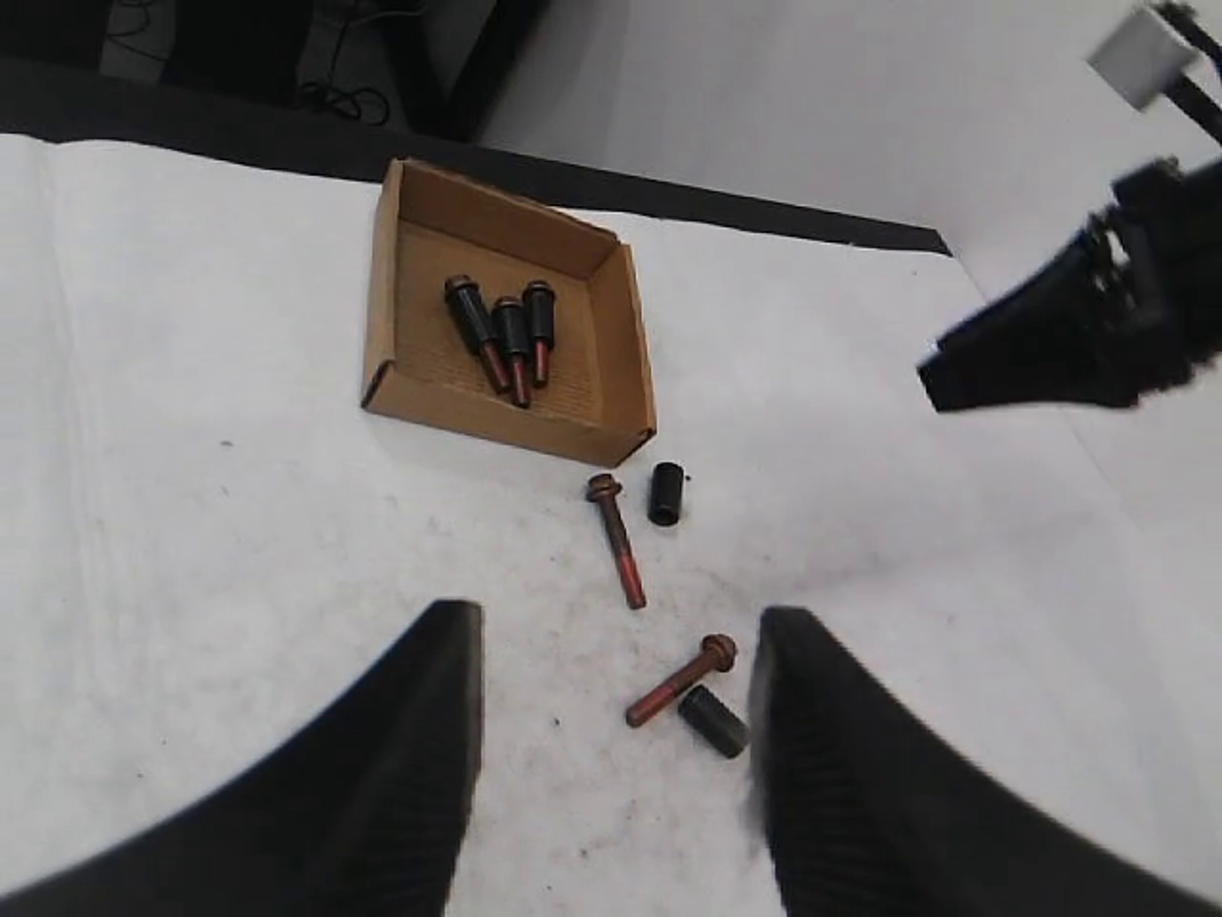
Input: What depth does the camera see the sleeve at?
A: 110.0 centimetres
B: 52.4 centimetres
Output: B
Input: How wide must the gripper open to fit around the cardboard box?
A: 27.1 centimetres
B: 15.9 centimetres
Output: B
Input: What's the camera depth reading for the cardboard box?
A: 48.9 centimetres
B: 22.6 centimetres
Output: A
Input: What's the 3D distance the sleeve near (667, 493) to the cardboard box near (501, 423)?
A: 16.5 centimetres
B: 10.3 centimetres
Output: B
